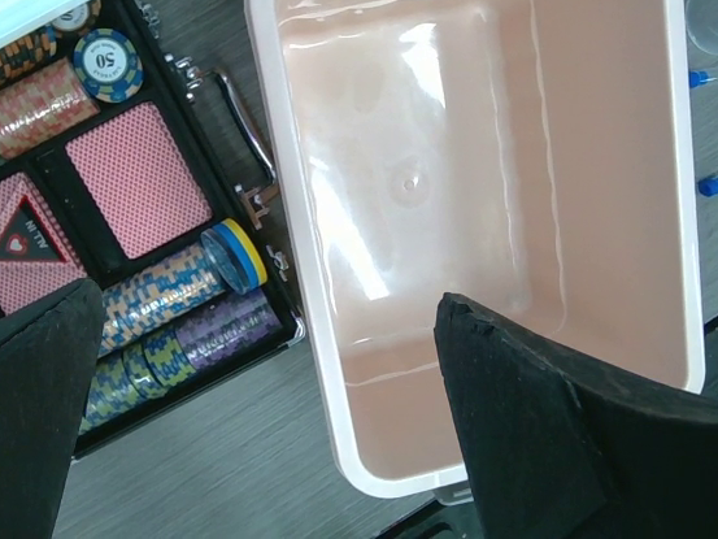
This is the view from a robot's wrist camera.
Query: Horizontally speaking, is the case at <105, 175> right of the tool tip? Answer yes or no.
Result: no
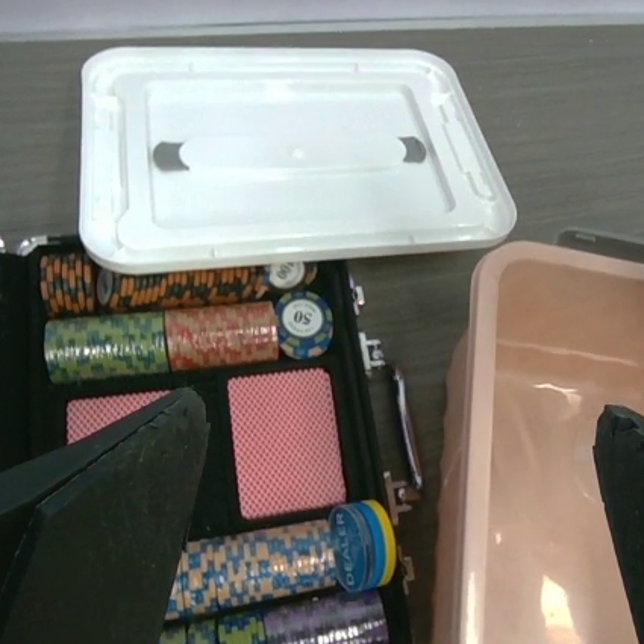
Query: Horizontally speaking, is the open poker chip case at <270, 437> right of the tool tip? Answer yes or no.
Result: no
